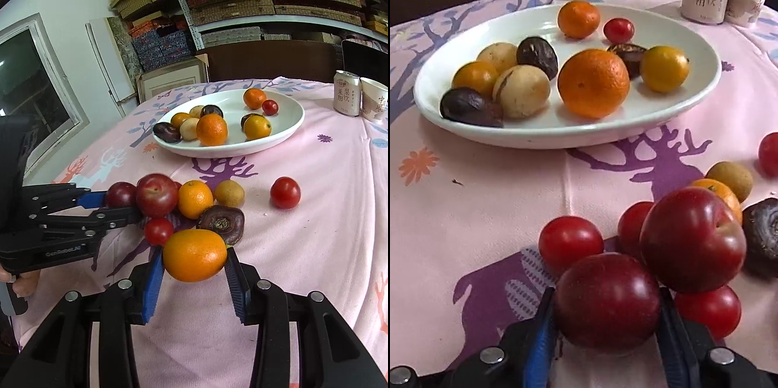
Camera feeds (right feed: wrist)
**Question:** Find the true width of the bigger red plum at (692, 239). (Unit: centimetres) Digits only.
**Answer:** 4.0

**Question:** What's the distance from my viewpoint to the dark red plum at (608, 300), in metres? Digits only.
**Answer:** 0.095

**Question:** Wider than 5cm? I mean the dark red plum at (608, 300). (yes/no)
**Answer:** No.

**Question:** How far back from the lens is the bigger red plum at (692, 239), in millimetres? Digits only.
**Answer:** 104

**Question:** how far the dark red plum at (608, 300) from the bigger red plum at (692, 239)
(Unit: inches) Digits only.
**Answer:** 1.4

